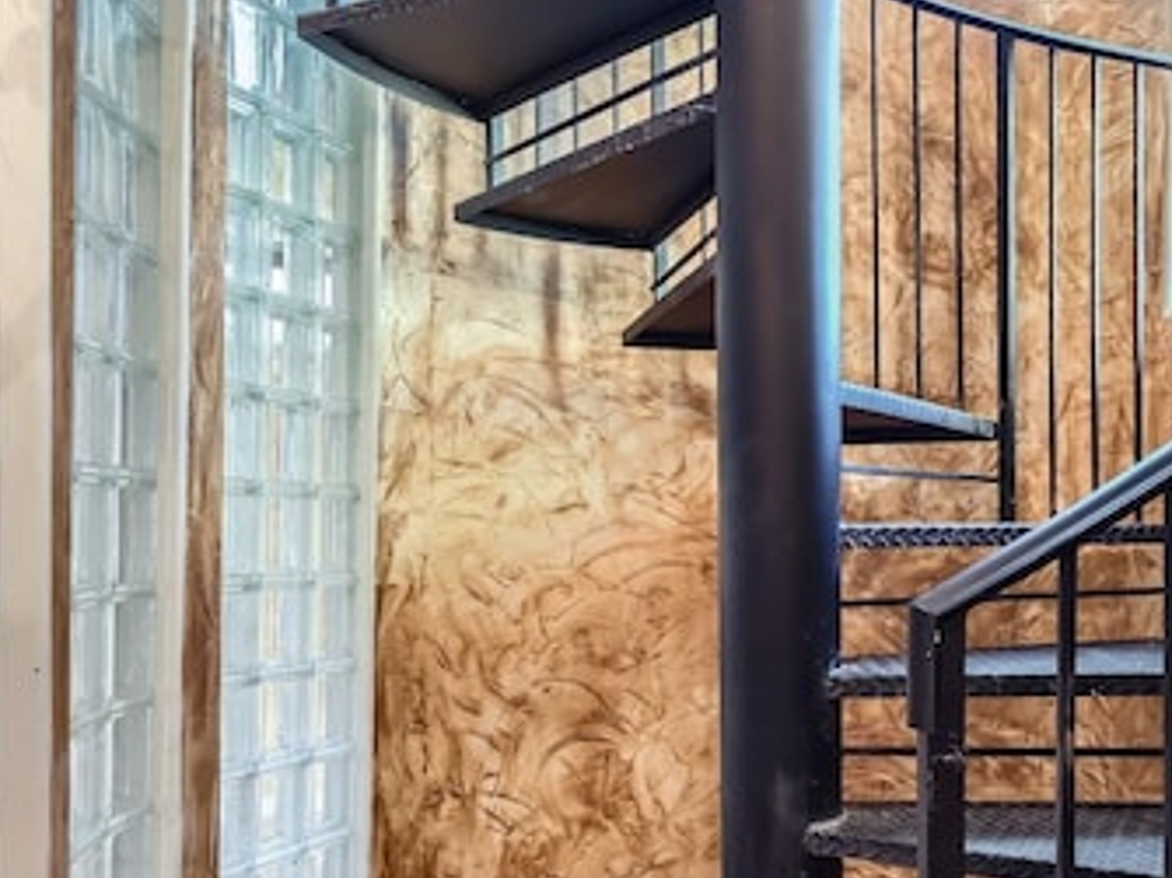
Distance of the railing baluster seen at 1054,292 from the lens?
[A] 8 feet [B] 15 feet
A
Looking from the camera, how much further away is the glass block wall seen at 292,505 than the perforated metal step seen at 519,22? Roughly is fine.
1 foot
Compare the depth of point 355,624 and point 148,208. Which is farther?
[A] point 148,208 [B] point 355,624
B
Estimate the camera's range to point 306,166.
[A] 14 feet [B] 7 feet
B
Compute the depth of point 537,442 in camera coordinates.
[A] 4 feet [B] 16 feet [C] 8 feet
C
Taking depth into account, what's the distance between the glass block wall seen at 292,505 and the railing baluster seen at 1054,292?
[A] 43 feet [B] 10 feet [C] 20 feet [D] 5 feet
D
